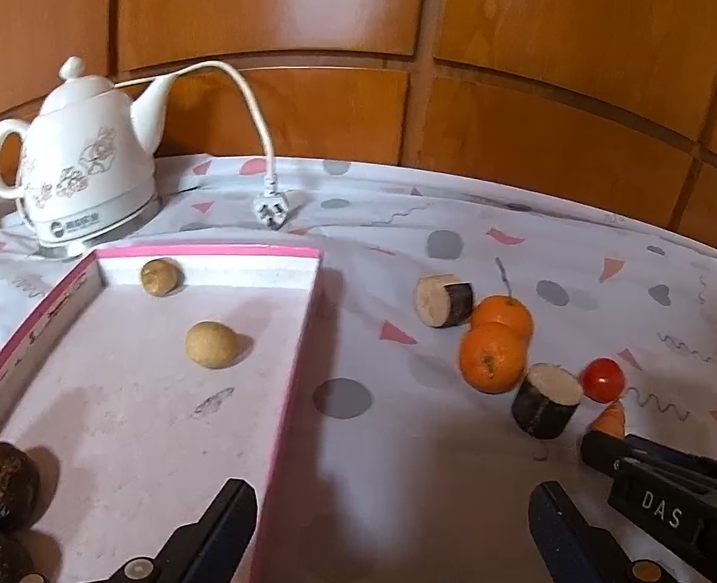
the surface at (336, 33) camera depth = 39cm
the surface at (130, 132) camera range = 34cm
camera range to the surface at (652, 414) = 21cm
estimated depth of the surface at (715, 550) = 6cm
